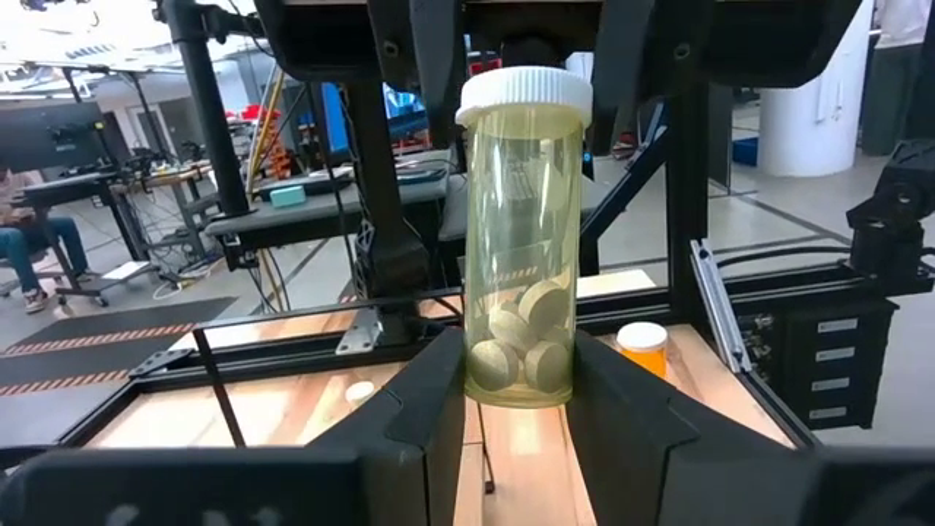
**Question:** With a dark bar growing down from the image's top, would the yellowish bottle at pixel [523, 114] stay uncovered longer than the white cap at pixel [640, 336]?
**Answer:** no

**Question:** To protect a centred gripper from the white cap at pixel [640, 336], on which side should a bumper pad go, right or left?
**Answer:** right

